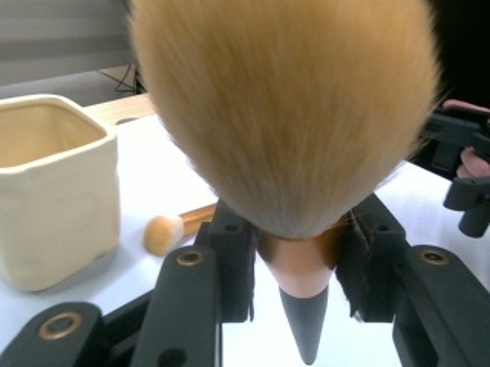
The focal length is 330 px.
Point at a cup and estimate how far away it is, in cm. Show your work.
Location: (28, 152)
Endpoints: (18, 98), (49, 285)
Apparent size = √((49 - 18)² + (285 - 98)²) = 190 px
Real size ≈ 13.2 cm
Depth = focal length × real size / apparent size = 330 × 13.2 / 190 = 22.9 cm
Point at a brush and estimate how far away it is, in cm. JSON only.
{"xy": [290, 83], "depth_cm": 5.0}
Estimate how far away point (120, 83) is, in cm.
184.2
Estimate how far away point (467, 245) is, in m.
0.39
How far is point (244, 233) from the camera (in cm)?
7.9
